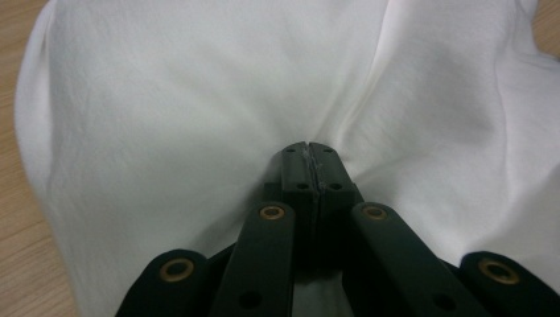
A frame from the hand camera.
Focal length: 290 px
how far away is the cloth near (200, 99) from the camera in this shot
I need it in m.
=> 0.120m
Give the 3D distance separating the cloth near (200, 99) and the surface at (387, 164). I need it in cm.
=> 8.4cm
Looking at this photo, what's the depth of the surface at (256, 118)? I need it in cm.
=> 12.5cm
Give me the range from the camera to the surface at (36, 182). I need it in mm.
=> 106mm
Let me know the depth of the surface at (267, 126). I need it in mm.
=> 125mm
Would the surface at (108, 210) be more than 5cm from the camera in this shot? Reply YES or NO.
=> YES
